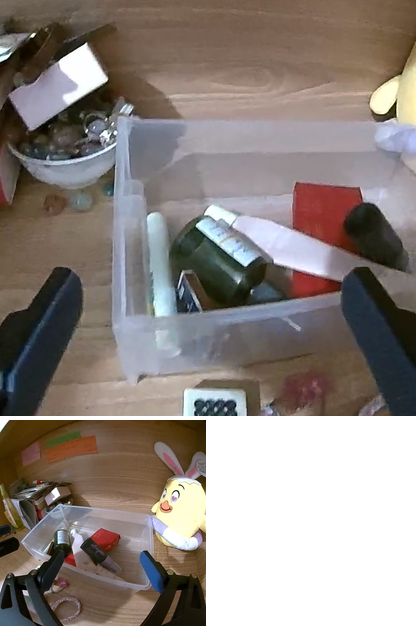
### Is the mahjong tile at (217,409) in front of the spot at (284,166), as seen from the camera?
Yep.

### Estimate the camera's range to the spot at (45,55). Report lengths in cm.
Approximately 24.2 centimetres.

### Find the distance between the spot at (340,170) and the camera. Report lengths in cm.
Approximately 33.5 centimetres.

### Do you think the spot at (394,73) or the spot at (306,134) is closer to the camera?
The spot at (306,134).

